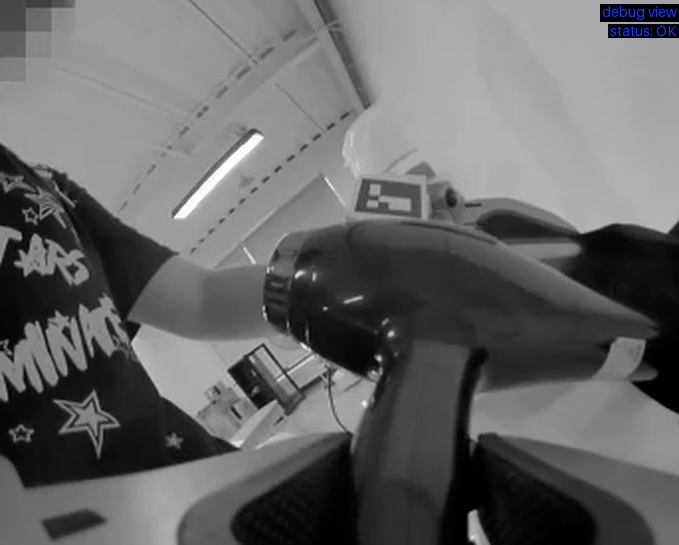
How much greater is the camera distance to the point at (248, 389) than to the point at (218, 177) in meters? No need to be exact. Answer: 1.02 m
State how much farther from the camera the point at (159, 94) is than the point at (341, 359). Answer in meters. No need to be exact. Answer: 1.84 m
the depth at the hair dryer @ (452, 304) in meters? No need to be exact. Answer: 0.11 m
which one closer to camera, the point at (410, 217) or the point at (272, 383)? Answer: the point at (410, 217)
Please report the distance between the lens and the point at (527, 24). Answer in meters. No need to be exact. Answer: 0.43 m
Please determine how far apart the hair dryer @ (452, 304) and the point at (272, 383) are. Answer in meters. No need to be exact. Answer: 3.94 m
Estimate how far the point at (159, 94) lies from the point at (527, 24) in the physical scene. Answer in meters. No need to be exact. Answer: 2.43 m
